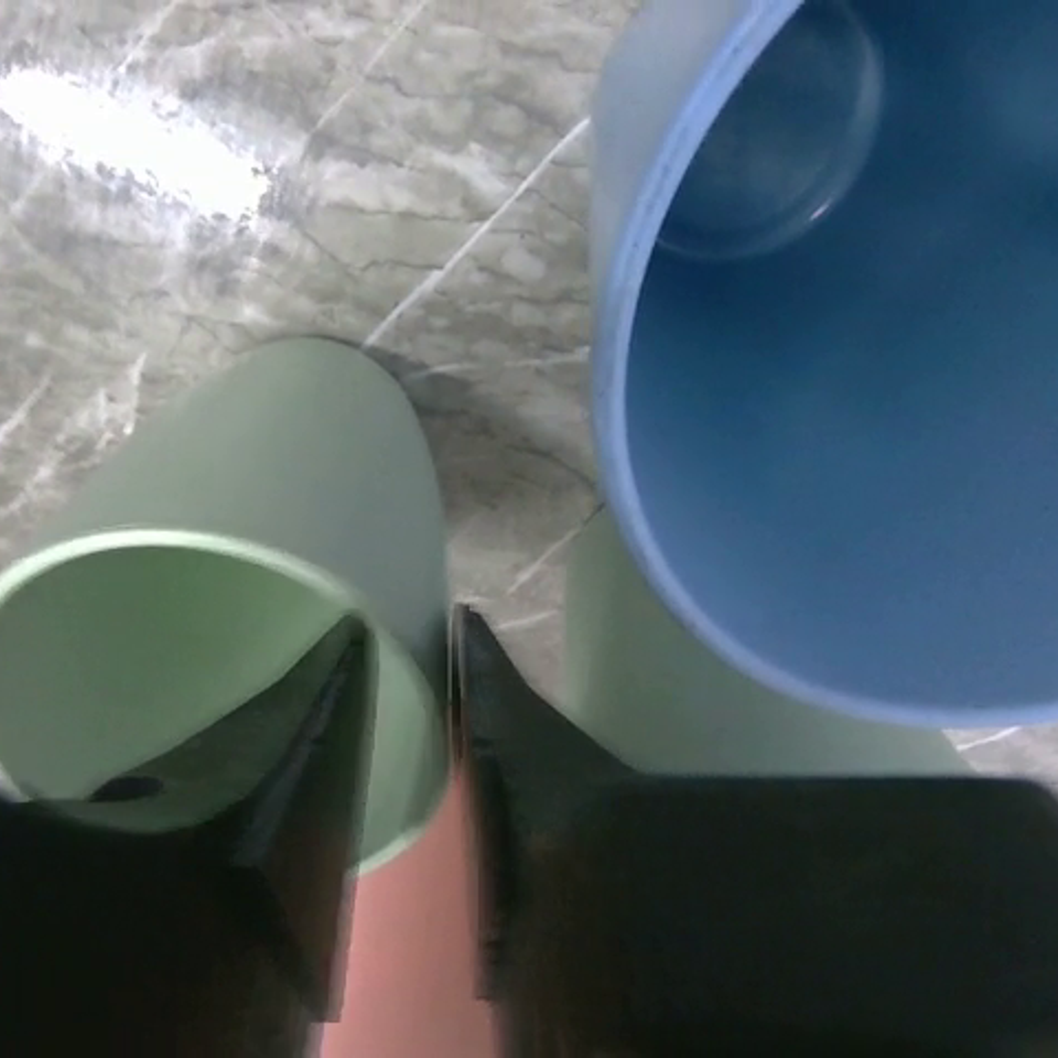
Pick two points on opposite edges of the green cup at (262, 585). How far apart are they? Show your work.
Physical size ≈ 6.1 cm
Opposite edges: (37, 537), (444, 625)
Apparent size = sqrt((444 - 37)^2 + (625 - 537)^2) = 416 px
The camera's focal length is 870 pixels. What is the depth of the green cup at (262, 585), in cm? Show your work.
Distance = focal length * physical size / apparent size = 870 * 6.1 / 416 = 12.8 cm
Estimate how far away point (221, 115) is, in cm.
18.1
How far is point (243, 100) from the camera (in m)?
0.180
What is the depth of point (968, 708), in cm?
9.4
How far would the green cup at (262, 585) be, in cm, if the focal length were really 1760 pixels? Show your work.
Distance = focal length * physical size / apparent size = 1760 * 6.1 / 416 = 25.8 cm
